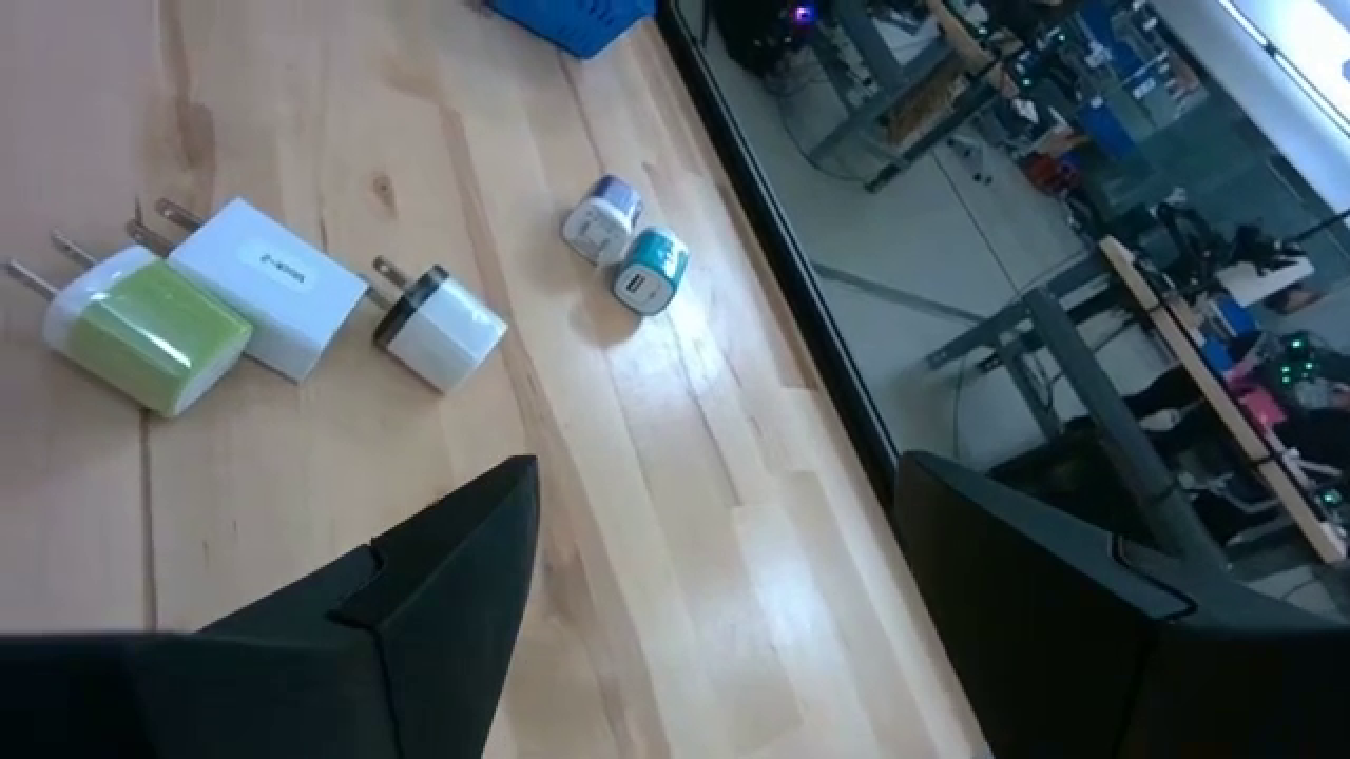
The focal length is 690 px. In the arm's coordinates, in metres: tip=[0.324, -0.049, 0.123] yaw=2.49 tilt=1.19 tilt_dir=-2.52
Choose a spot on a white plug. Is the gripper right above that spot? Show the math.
White plug: at (444, 329)
Spot straight below the gripper: (416, 703)
Error right in the picture ≈ -0.030 m (measured parallel to the ground, though from here the point appears right of the landing spot)
Error up in the picture ≈ 0.107 m
Picture right, in the arm's axes = (cos(yaw), sin(yaw)) = (cos(2.49), sin(2.49)) = (-0.795, 0.606)
Picture up, in the arm's axes = (-sin(yaw), cos(yaw)) = (-0.606, -0.795)
Move = error right × picture right + error up × picture up = -0.030 × (-0.795, 0.606) + 0.107 × (-0.606, -0.795) = (-0.041, -0.103) m
New position = tip + move = (0.324, -0.049) + (-0.041, -0.103) = (0.283, -0.152) m
Length of the move = √((-0.041)² + (-0.103)²) = 0.111 m
Lined up (within 0.02 m)? 0.111 ≥ 0.02, so no
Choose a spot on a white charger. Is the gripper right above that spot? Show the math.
White charger: at (245, 260)
Spot straight below the gripper: (416, 703)
Error right in the picture ≈ -0.091 m
Error up in the picture ≈ 0.099 m
Picture right, in the arm's axes = (cos(yaw), sin(yaw)) = (cos(2.49), sin(2.49)) = (-0.795, 0.606)
Picture up, in the arm's axes = (-sin(yaw), cos(yaw)) = (-0.606, -0.795)
Move = error right × picture right + error up × picture up = -0.091 × (-0.795, 0.606) + 0.099 × (-0.606, -0.795) = (0.012, -0.134) m
New position = tip + move = (0.324, -0.049) + (0.012, -0.134) = (0.336, -0.183) m
Length of the move = √(0.012² + (-0.134)²) = 0.135 m
Lined up (within 0.02 m)? 0.135 ≥ 0.02, so no
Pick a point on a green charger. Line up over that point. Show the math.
Green charger: at (142, 327)
Spot straight below the gripper: (416, 703)
Error right in the picture ≈ -0.101 m
Error up in the picture ≈ 0.063 m
Picture right, in the arm's axes = (cos(yaw), sin(yaw)) = (cos(2.49), sin(2.49)) = (-0.795, 0.606)
Picture up, in the arm's axes = (-sin(yaw), cos(yaw)) = (-0.606, -0.795)
Move = error right × picture right + error up × picture up = -0.101 × (-0.795, 0.606) + 0.063 × (-0.606, -0.795) = (0.042, -0.111) m
New position = tip + move = (0.324, -0.049) + (0.042, -0.111) = (0.366, -0.160) m
Length of the move = √(0.042² + (-0.111)²) = 0.119 m
Lined up to begin with (within 0.02 m)? 0.119 ≥ 0.02, so no
